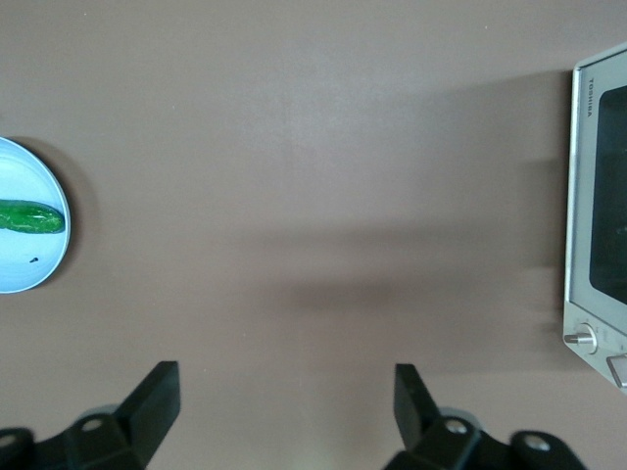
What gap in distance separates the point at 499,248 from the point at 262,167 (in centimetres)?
34.8

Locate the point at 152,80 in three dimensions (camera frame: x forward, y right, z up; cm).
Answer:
(50.7, -22.4, 21.0)

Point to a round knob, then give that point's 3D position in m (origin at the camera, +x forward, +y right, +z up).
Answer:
(580, 339), at (0.453, 0.318, -0.126)

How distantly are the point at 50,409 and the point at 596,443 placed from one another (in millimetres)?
866

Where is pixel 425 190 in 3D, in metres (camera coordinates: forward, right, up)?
(0.515, 0.147, 0.062)

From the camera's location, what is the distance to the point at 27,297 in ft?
1.896

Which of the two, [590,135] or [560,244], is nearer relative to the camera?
[590,135]

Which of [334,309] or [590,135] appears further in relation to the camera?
[334,309]

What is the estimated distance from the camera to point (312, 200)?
527 mm

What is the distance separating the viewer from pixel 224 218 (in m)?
0.538

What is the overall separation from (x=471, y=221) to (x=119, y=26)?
54.2cm

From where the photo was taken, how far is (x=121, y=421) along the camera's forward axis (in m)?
0.104

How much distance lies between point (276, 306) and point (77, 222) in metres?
0.318

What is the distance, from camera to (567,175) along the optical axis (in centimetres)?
50.1

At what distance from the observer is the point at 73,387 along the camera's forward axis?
604 mm

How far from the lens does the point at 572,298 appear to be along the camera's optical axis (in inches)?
19.45

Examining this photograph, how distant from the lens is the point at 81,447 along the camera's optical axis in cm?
8.6

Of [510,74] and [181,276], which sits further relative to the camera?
[181,276]

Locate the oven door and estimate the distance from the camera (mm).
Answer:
[597,197], 444 mm
